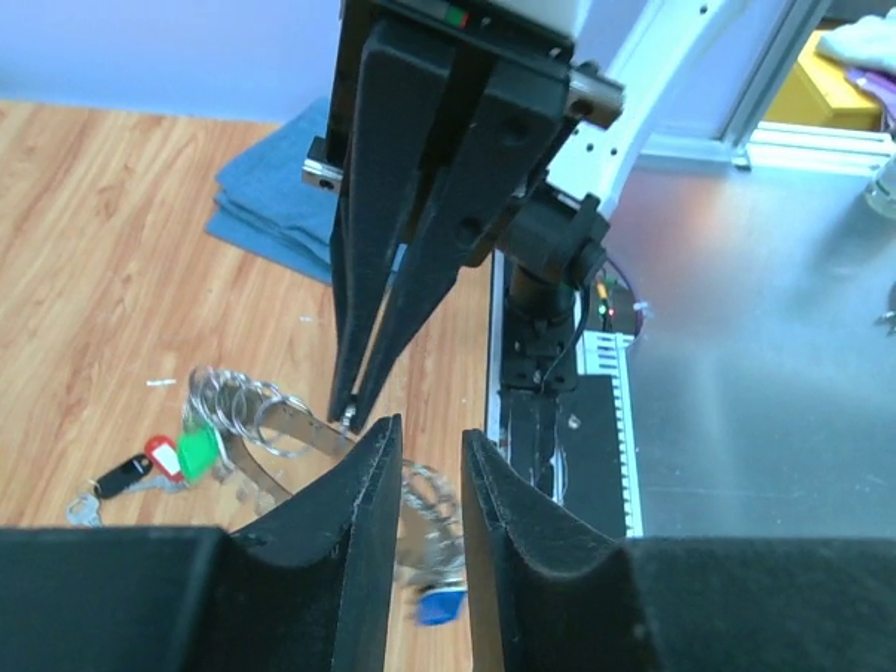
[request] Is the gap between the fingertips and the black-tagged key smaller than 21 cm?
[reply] no
